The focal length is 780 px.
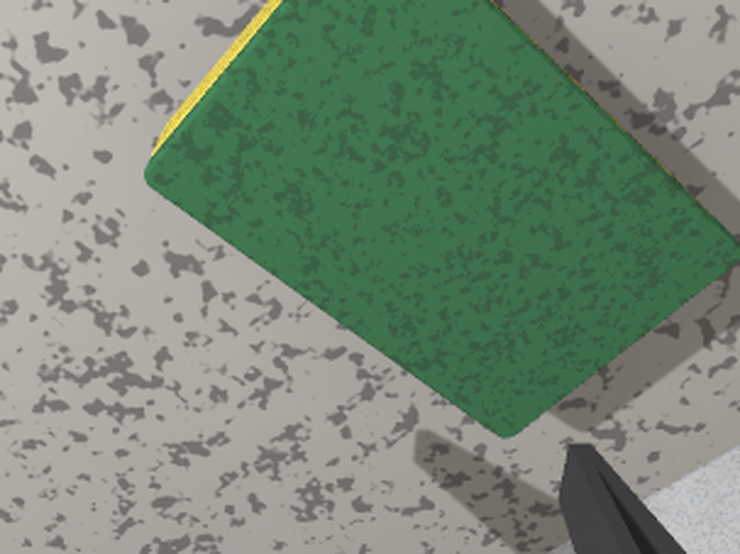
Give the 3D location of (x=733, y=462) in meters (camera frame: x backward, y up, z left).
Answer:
(-0.251, -0.056, -0.110)

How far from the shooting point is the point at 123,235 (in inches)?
7.56

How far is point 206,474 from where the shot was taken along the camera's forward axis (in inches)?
9.32

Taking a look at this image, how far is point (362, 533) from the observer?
0.254 m

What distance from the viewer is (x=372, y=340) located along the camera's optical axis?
0.592ft

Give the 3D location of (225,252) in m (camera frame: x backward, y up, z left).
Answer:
(-0.197, 0.007, 0.037)

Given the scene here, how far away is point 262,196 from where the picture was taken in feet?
0.522

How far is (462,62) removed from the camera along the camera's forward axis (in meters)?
0.147

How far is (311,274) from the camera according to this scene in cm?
17.0

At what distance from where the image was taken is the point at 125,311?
20.4cm
